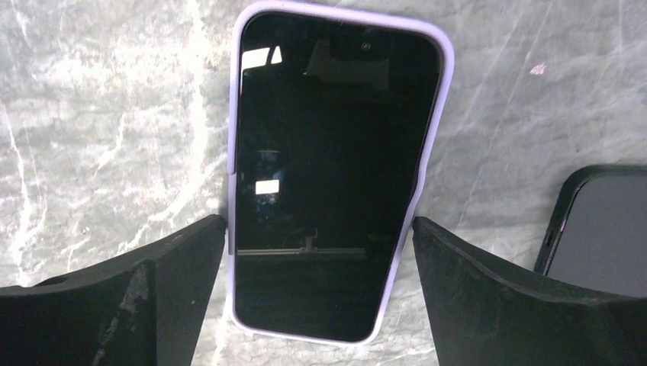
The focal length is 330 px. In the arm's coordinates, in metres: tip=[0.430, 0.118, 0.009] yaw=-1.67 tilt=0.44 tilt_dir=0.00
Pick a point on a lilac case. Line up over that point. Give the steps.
Lilac case: pixel (351, 17)
Spot straight below the gripper: (316, 222)
Error right in the image ≈ 0.013 m
Error up in the image ≈ 0.083 m
Image right, in the arm's axes = (cos(yaw), sin(yaw)) = (cos(-1.67), sin(-1.67)) = (-0.099, -0.995)
Image up, in the arm's axes = (-sin(yaw), cos(yaw)) = (0.995, -0.099)
Move = error right · image right + error up · image up = 0.013 · (-0.099, -0.995) + 0.083 · (0.995, -0.099) = (0.081, -0.021) m
Target = tip + move = (0.430, 0.118) + (0.081, -0.021) = (0.511, 0.097) m
Length of the move = √(0.081² + (-0.021)²) = 0.084 m
Lined up before moving (within 0.02 m)? 0.084 ≥ 0.02, so no
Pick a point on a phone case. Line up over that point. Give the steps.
Phone case: pixel (591, 171)
Spot straight below the gripper: (316, 222)
Error right in the image ≈ 0.115 m
Error up in the image ≈ 0.026 m
Image right, in the arm's axes = (cos(yaw), sin(yaw)) = (cos(-1.67), sin(-1.67)) = (-0.099, -0.995)
Image up, in the arm's axes = (-sin(yaw), cos(yaw)) = (0.995, -0.099)
Move = error right · image right + error up · image up = 0.115 · (-0.099, -0.995) + 0.026 · (0.995, -0.099) = (0.014, -0.117) m
Target = tip + move = (0.430, 0.118) + (0.014, -0.117) = (0.444, 0.001) m
Length of the move = √(0.014² + (-0.117)²) = 0.118 m
Lined up before moving (within 0.02 m)? 0.118 ≥ 0.02, so no
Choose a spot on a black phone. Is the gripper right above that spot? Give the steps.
Black phone: pixel (593, 248)
Spot straight below the gripper: (316, 222)
Error right in the image ≈ 0.128 m
Error up in the image ≈ -0.012 m
Image right, in the arm's axes = (cos(yaw), sin(yaw)) = (cos(-1.67), sin(-1.67)) = (-0.099, -0.995)
Image up, in the arm's axes = (-sin(yaw), cos(yaw)) = (0.995, -0.099)
Move = error right · image right + error up · image up = 0.128 · (-0.099, -0.995) + (-0.012) · (0.995, -0.099) = (-0.025, -0.126) m
Target = tip + move = (0.430, 0.118) + (-0.025, -0.126) = (0.405, -0.008) m
Length of the move = √((-0.025)² + (-0.126)²) = 0.128 m
Lined up (within 0.02 m)? 0.128 ≥ 0.02, so no
